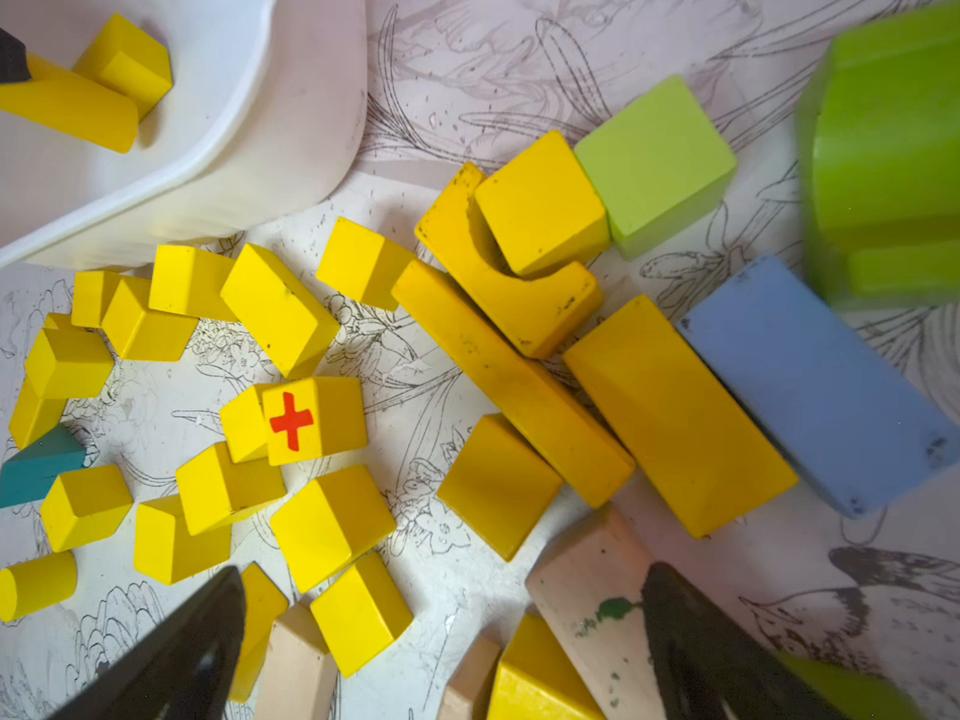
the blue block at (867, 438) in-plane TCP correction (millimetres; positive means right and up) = [103, 27]
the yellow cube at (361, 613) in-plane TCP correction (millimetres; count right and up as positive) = [-32, -66]
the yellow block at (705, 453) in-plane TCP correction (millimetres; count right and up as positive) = [72, 15]
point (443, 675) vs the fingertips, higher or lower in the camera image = lower
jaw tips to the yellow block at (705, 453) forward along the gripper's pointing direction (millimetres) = 28
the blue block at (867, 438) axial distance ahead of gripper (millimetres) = 19
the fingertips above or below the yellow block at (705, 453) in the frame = below
